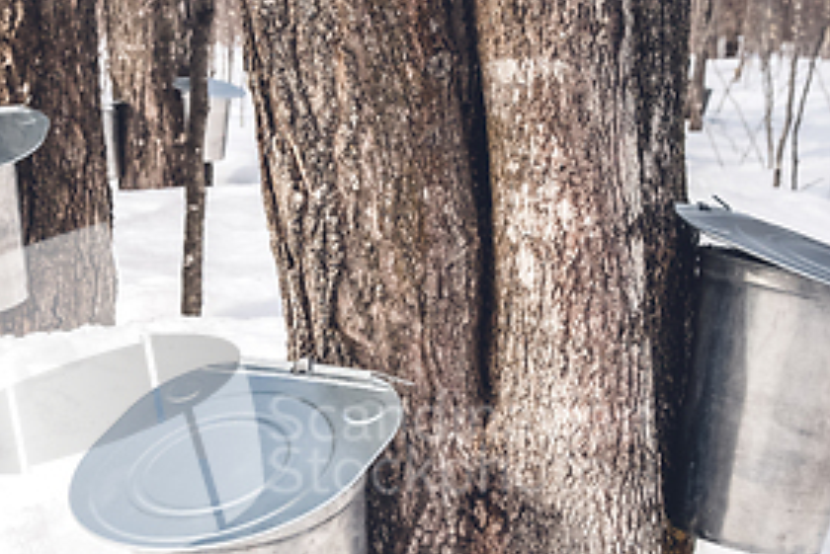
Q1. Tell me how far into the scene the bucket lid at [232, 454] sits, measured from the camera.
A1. It's roughly 895 mm from the lens.

